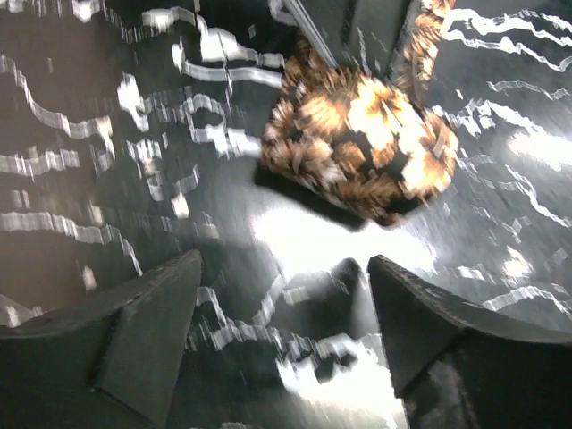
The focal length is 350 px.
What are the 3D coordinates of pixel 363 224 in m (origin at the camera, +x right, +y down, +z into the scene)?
(0.036, 0.003, 0.166)

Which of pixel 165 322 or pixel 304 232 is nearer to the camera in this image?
pixel 165 322

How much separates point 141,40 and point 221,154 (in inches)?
2.60

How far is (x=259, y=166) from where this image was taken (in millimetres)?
163

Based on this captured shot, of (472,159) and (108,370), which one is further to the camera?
(472,159)

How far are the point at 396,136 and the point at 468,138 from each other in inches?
3.14

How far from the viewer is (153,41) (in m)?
0.163

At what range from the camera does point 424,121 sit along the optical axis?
127mm

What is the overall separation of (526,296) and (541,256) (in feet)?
0.072

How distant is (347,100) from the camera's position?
0.398 ft

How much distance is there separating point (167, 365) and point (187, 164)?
86 millimetres

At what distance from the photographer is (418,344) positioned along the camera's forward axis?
96mm

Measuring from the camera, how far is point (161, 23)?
0.165 m

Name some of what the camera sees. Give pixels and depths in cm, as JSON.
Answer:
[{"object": "roll", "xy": [362, 147], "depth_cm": 12.5}]

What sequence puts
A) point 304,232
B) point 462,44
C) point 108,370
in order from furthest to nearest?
point 462,44 → point 304,232 → point 108,370

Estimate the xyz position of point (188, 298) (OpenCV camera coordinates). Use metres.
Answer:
(-0.037, 0.030, 0.129)

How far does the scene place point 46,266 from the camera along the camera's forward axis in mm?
146

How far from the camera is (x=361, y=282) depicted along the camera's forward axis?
0.163m
